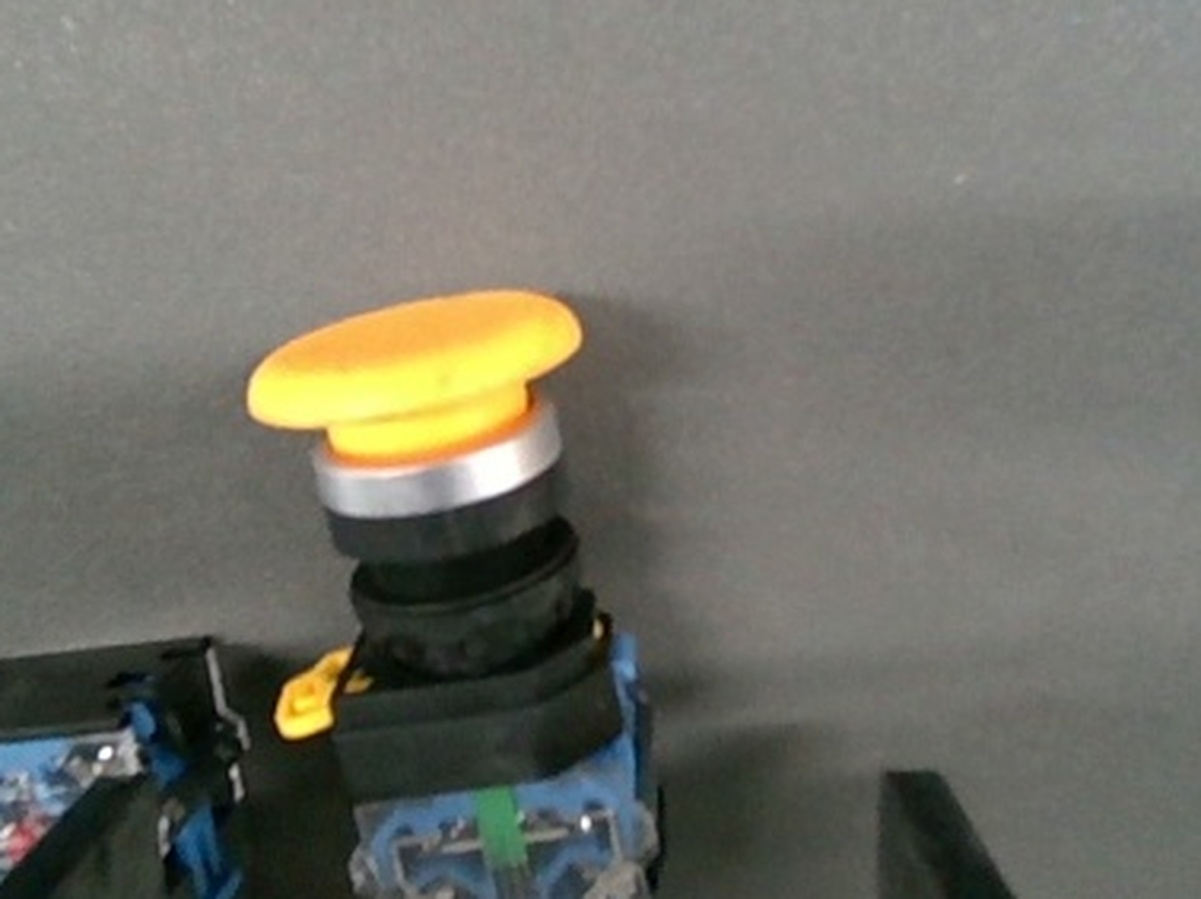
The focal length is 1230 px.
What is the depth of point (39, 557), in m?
0.17
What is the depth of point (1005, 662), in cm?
16.5
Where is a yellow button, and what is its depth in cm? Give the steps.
Location: (424, 379)
Edges: (249, 409), (566, 357)
Size in pixels = sqrt((566 - 249)^2 + (409 - 357)^2) = 321 px
Physical size: about 3.8 cm
Distance from the camera = focal length * physical size / size in pixels = 1230 * 3.8 / 321 = 14.6 cm
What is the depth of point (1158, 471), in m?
0.16
